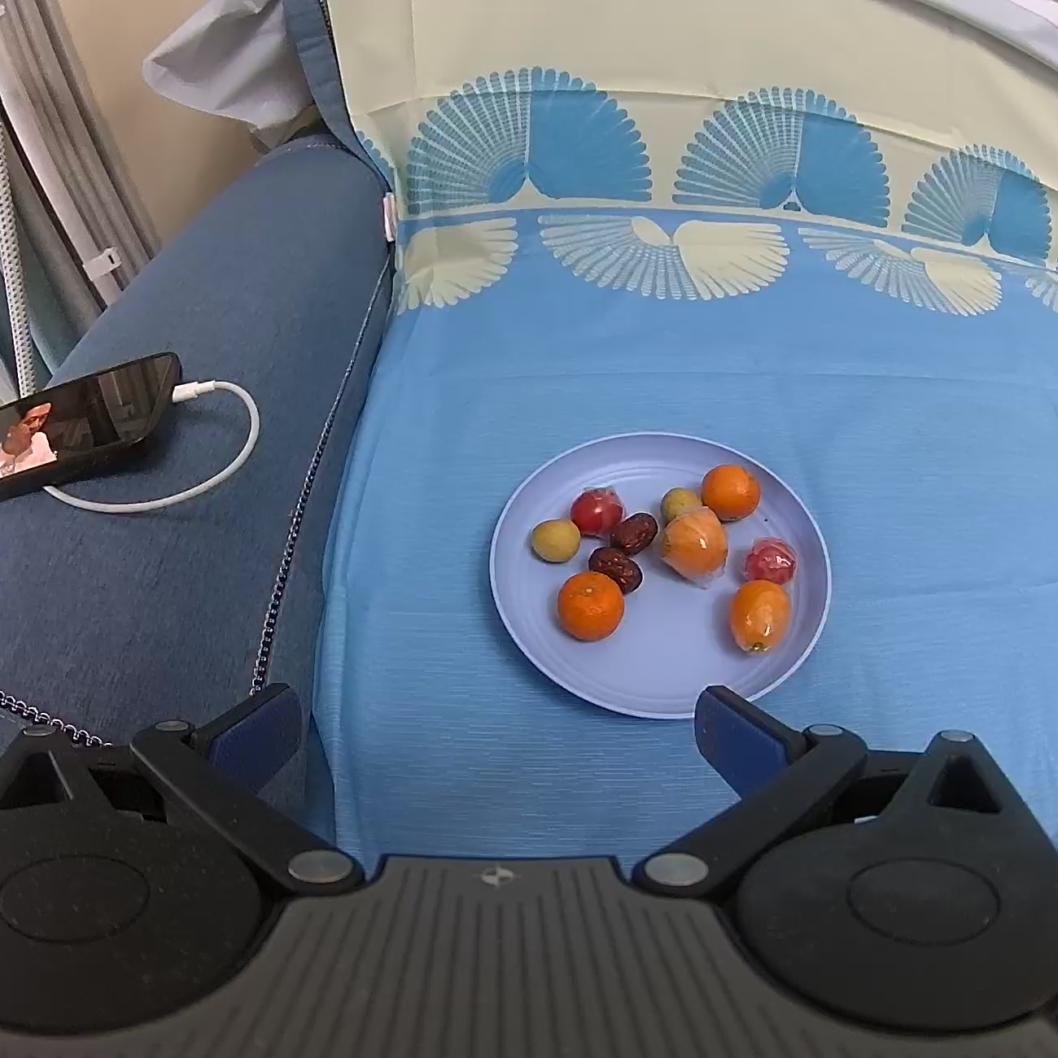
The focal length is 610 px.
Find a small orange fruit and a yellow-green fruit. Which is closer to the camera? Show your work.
Small orange fruit: pixel (590, 604), depth ≈ 31.8 cm
Yellow-green fruit: pixel (553, 541), depth ≈ 35.4 cm
Compare the depths: 31.8 < 35.4
Answer: small orange fruit
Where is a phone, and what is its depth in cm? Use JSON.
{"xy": [56, 435], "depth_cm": 24.6}
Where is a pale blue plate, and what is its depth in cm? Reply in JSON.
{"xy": [671, 644], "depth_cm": 32.4}
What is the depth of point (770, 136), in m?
0.51
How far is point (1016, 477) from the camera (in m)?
0.35
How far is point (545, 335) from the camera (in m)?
0.52
